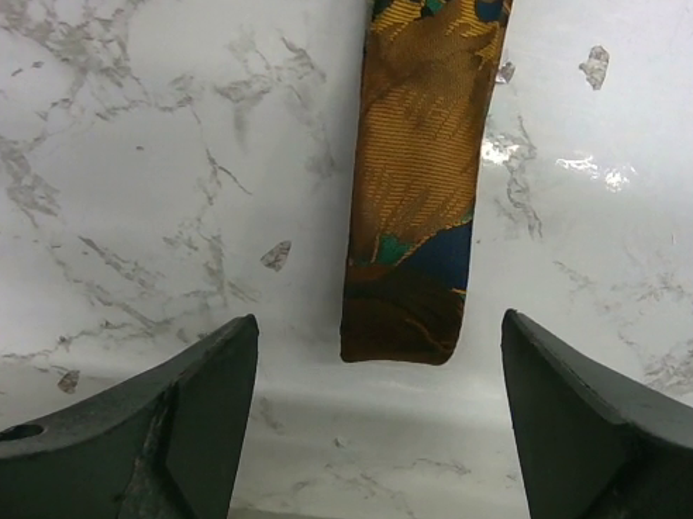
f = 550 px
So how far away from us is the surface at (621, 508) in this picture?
7 cm
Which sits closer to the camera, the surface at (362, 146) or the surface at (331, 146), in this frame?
the surface at (362, 146)
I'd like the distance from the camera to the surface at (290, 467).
20 cm
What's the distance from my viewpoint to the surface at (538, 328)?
13 cm
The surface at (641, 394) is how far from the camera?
9 cm
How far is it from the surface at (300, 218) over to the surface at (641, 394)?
10 cm
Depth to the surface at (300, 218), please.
16 cm
